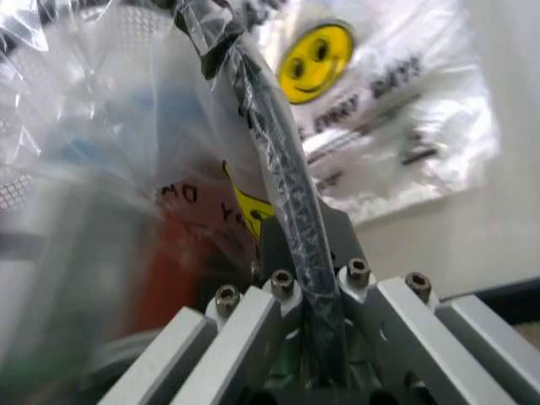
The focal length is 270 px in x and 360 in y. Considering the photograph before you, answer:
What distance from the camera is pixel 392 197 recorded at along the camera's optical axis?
0.339m

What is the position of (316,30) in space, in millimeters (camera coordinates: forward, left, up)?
(333, -60, 160)

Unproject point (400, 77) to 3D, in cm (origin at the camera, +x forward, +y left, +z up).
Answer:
(30.6, -14.9, 10.8)

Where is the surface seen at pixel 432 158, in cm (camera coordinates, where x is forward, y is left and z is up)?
(30.8, -18.7, 4.0)

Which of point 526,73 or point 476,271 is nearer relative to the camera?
point 526,73

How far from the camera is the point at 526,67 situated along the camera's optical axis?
1.019ft

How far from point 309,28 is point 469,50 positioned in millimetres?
172

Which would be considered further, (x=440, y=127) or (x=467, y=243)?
(x=467, y=243)

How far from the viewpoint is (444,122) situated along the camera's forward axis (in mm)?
297

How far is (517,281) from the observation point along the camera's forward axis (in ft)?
1.212

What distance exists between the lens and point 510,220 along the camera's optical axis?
13.97 inches

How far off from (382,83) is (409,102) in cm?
3.4

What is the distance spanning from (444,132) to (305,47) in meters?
0.178

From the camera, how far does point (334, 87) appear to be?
34.1 centimetres

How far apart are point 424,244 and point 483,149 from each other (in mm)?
148

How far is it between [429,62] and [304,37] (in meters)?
0.145

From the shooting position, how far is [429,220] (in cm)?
38.6

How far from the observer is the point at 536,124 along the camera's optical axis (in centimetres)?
32.1

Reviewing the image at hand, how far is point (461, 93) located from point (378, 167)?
0.332 ft

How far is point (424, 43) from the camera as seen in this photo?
0.947 feet

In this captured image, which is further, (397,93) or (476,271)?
(476,271)
